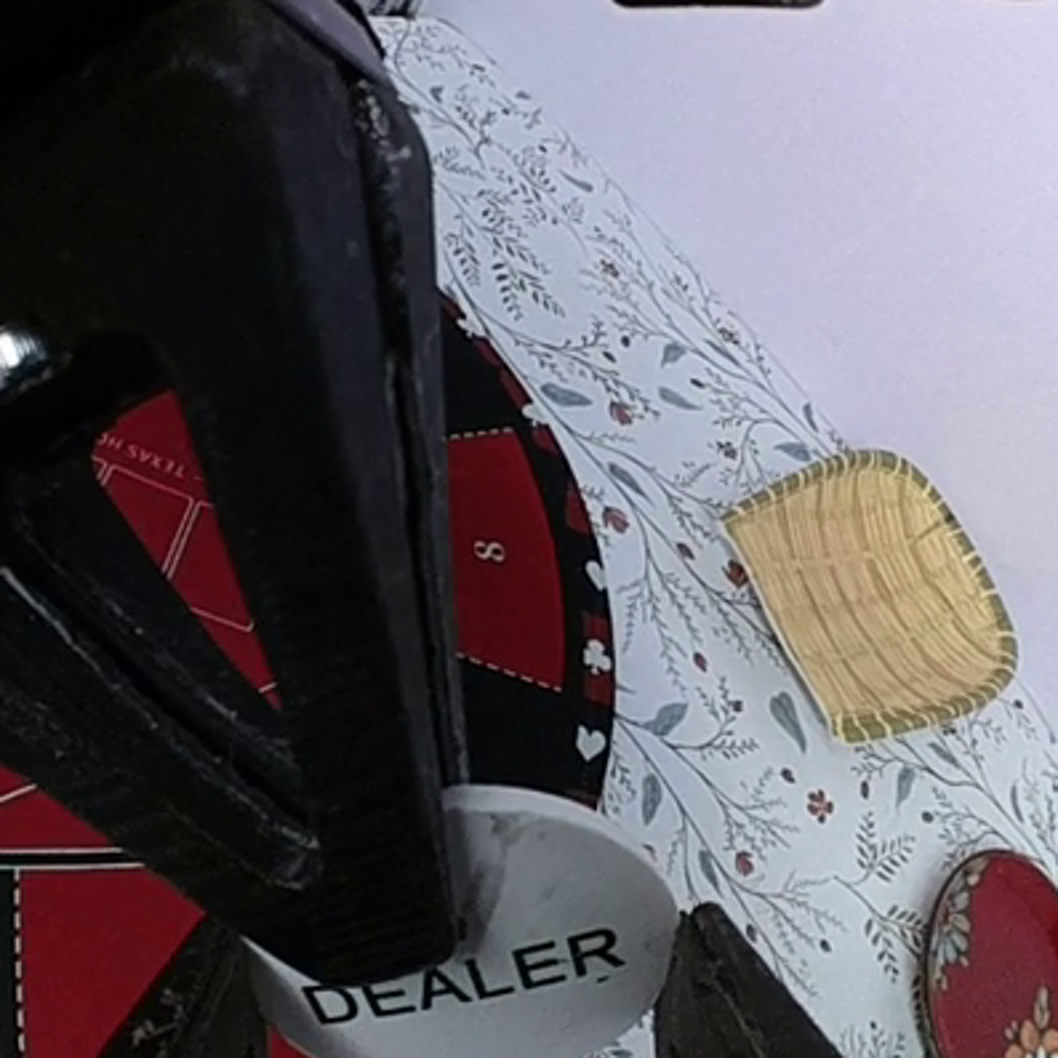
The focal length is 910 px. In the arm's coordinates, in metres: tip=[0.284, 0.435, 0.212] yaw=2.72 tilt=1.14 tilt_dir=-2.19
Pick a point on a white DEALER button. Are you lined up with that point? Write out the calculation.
White DEALER button: pixel (502, 976)
Going straight down, the gripper lands at: (464, 953)
Error right in the picture ~ 0.002 m
Error up in the picture ~ -0.004 m
Picture right, in the arm's axes = (cos(yaw), sin(yaw)) = (cos(2.72), sin(2.72)) = (-0.912, 0.409)
Picture up, in the arm's axes = (-sin(yaw), cos(yaw)) = (-0.409, -0.912)
Move = error right * picture right + error up * picture up = 0.002 * (-0.912, 0.409) + (-0.004) * (-0.409, -0.912) = (0.000, 0.004) m
Goal = tip + move = (0.284, 0.435) + (0.000, 0.004) = (0.284, 0.439) m
Distance to move = sqrt(0.000**2 + 0.004**2) = 0.004 m
Lined up (within 0.02 m)? 0.004 < 0.02, so yes
